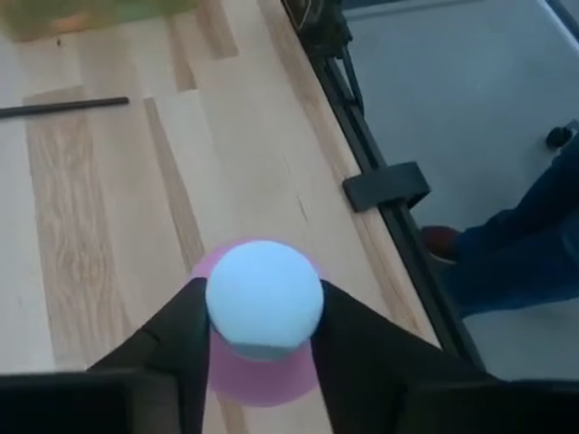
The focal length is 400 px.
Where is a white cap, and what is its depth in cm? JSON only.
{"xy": [265, 292], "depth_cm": 9.1}
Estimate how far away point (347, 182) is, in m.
0.285
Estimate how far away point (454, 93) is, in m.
1.342
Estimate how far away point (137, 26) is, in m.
0.342
